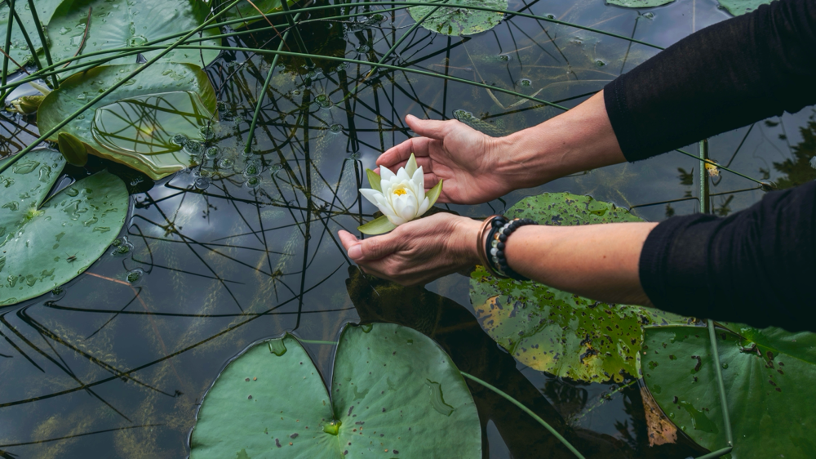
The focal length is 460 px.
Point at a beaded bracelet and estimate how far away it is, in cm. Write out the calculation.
Position in the image: (499, 246)
Endpoints: (498, 276), (506, 218)
Size in pixels = sqrt((506 - 498)^2 + (276 - 218)^2) = 59 px
Real size: about 6.3 cm
Depth = focal length * real size / size in pixels = 460 * 6.3 / 59 = 49.1 cm
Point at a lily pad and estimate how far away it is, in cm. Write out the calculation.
Position in the image: (561, 312)
Endpoints: (511, 207), (604, 381)
Size in pixels = sqrt((604 - 511)^2 + (381 - 207)^2) = 197 px
Real size: about 24.1 cm
Depth = focal length * real size / size in pixels = 460 * 24.1 / 197 = 56.3 cm
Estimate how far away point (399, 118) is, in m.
0.791
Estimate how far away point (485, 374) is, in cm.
57.7
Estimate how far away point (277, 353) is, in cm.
55.2
